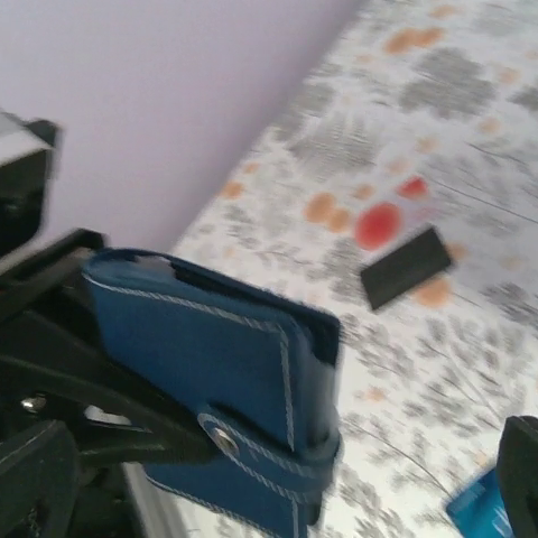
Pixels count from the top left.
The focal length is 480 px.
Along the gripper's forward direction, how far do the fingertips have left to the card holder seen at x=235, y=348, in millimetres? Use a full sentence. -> To be level with the card holder seen at x=235, y=348, the gripper must still advance 34mm.
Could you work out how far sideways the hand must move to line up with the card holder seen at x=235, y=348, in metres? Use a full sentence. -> The arm's lateral step to align the jaws with the card holder seen at x=235, y=348 is 0.015m to the left.
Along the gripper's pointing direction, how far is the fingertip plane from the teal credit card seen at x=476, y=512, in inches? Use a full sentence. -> In the pointing direction, the distance still to close between the jaws and the teal credit card seen at x=476, y=512 is 5.8in.
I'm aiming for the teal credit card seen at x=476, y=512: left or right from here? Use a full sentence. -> In the photo, the teal credit card seen at x=476, y=512 is found to the right of the gripper.
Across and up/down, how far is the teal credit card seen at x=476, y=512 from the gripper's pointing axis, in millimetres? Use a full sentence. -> The in-plane displacement from the gripper axis to the teal credit card seen at x=476, y=512 amounts to 121mm to the right and 203mm down.
